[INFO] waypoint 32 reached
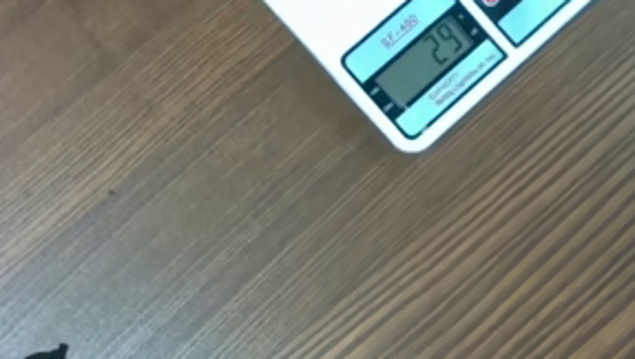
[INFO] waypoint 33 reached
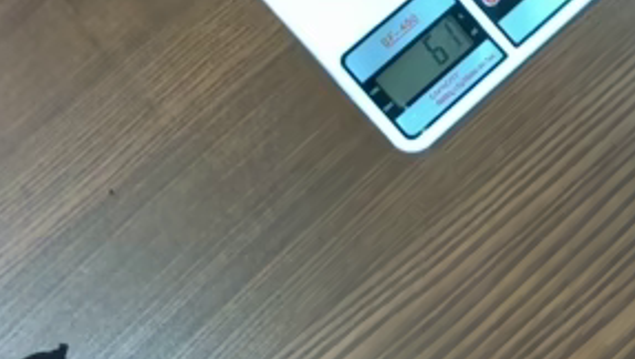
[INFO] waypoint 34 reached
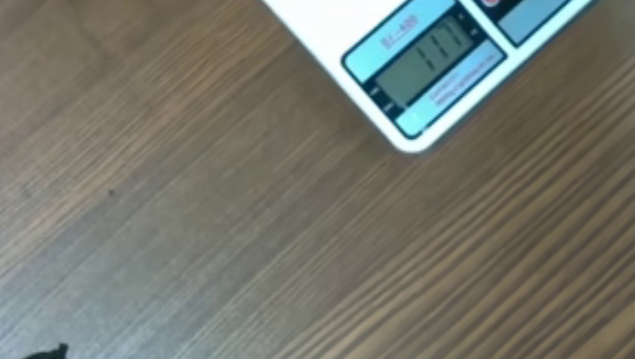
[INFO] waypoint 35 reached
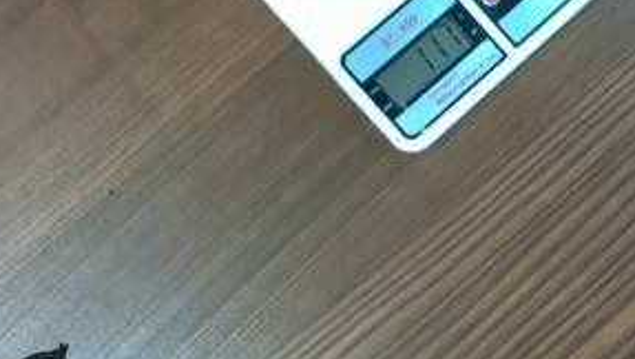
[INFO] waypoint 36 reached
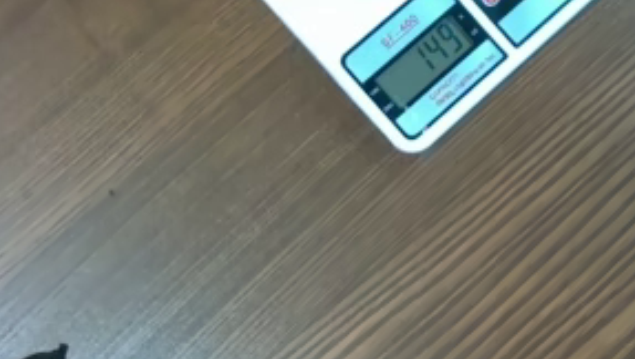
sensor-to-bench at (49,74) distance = 398 mm
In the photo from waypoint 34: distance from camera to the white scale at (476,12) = 356 mm
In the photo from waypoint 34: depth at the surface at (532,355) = 354 mm
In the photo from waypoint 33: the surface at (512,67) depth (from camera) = 354 mm
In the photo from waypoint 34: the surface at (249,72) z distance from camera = 386 mm
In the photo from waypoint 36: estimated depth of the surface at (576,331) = 353 mm
